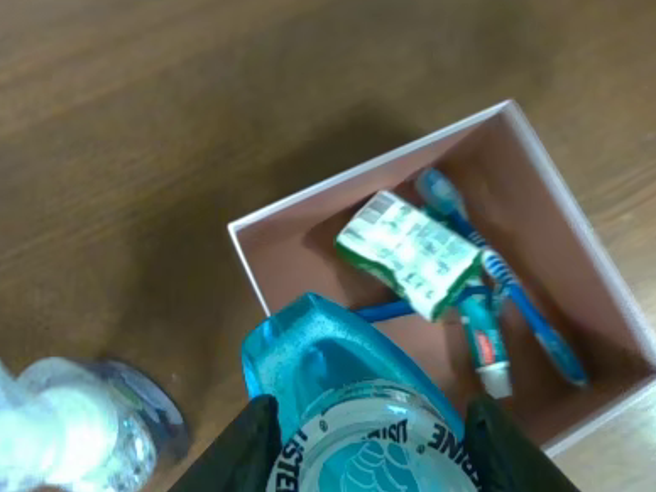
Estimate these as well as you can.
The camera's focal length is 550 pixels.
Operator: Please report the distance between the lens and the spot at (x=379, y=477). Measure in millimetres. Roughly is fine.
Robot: 80
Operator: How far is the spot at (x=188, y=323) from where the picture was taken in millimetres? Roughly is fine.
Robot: 395
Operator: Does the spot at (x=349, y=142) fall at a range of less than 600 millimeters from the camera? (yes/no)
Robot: yes
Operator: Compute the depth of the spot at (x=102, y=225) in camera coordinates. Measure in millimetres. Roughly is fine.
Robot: 409
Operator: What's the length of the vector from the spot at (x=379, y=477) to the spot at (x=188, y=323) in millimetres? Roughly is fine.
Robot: 332
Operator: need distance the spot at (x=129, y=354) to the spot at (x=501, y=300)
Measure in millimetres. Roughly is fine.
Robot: 259
